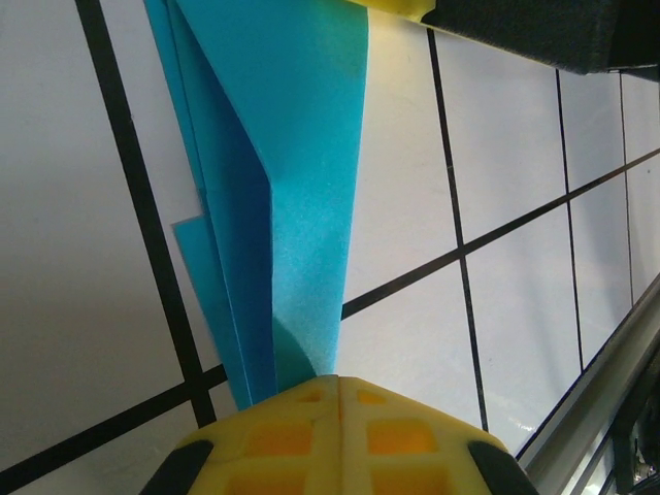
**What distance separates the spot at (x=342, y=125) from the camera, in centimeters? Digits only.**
10

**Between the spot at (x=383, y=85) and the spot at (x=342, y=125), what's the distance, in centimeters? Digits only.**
3

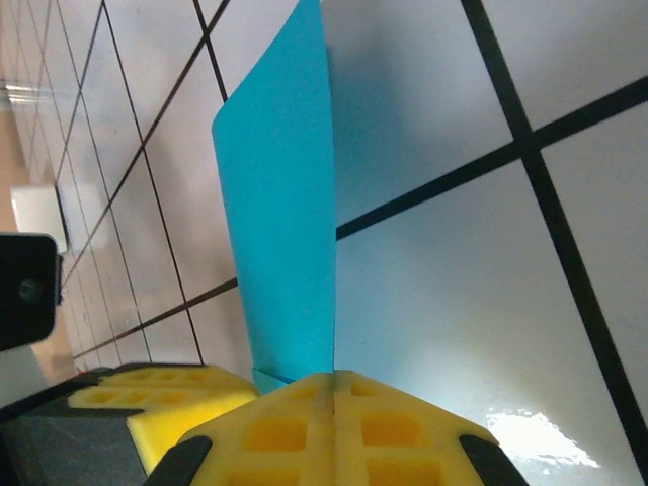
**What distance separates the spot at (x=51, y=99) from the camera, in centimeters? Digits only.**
42

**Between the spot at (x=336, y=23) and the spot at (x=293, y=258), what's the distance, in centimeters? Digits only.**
7

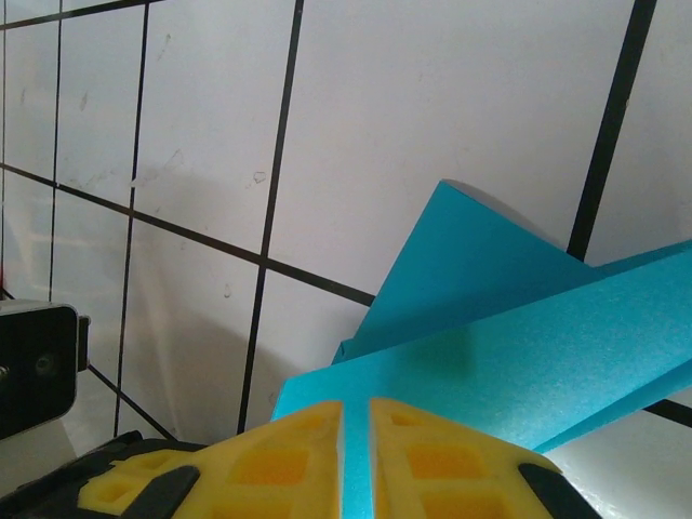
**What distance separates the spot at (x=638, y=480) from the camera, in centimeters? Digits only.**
9

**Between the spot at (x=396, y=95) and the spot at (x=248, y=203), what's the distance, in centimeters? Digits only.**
7

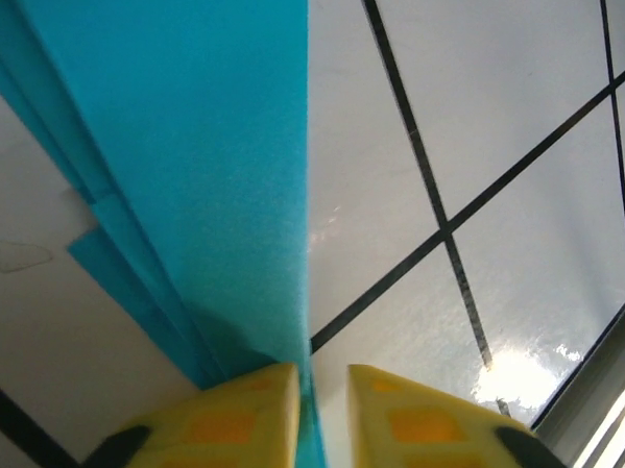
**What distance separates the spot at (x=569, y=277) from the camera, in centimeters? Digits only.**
16

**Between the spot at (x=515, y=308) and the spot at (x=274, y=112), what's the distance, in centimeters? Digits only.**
11

